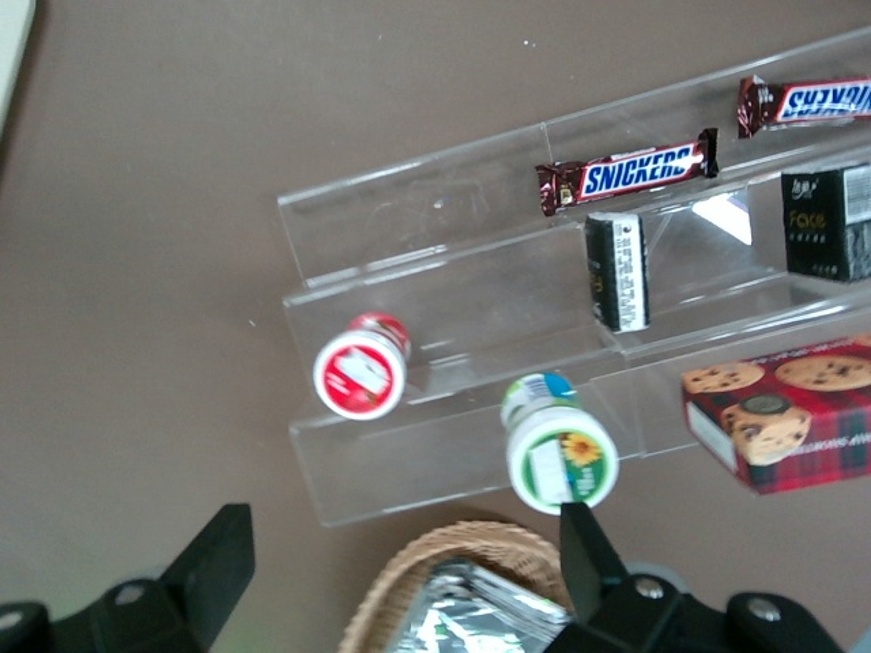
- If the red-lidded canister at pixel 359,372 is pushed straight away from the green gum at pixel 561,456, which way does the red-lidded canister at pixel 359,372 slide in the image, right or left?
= left
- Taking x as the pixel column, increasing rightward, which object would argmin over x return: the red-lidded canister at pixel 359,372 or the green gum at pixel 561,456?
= the red-lidded canister
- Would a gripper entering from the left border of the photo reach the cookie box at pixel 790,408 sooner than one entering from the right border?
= no
